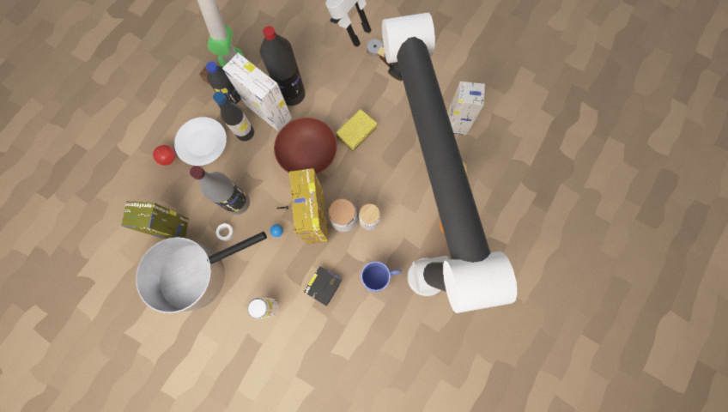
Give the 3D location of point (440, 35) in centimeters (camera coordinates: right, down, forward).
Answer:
(26.2, -58.1, 134.2)

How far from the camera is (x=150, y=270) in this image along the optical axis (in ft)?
3.65

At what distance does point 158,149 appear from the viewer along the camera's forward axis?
47.09 inches

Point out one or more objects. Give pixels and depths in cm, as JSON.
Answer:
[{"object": "bottle", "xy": [221, 190], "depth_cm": 101.5}, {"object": "gear", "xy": [373, 47], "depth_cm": 131.4}, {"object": "box", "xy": [257, 91], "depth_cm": 106.4}]

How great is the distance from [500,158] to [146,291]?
1106mm

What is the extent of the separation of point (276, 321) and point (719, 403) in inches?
48.53

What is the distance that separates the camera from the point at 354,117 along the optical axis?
4.080 feet

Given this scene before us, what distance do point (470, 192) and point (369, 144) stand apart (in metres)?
0.65

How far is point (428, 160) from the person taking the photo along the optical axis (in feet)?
2.22

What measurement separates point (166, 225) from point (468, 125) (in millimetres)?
913

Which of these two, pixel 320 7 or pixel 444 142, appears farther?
pixel 320 7

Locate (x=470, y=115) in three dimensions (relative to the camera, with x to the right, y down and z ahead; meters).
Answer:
(0.304, -0.260, 1.128)

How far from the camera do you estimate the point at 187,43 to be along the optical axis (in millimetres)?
1348

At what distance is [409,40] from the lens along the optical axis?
744 millimetres

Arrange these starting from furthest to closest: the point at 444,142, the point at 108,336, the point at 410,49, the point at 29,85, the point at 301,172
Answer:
the point at 29,85, the point at 108,336, the point at 301,172, the point at 410,49, the point at 444,142

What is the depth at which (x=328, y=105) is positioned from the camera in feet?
4.22

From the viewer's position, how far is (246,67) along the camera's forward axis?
3.548ft

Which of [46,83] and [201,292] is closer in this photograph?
[201,292]
